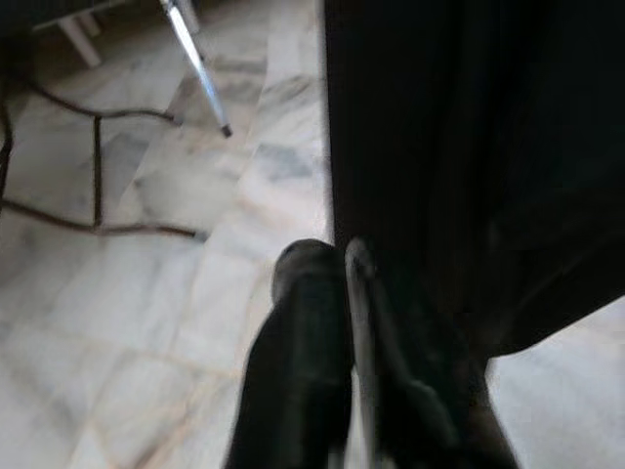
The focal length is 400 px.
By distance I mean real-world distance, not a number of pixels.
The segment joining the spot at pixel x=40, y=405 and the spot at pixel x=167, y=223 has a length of 0.45 metres.
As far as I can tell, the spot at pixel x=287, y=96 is 1.14 metres from the camera.
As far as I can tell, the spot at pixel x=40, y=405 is 0.78 metres from the camera.
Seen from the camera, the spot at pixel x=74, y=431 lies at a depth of 0.75 metres.
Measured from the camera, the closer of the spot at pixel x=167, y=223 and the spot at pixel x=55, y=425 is the spot at pixel x=55, y=425.
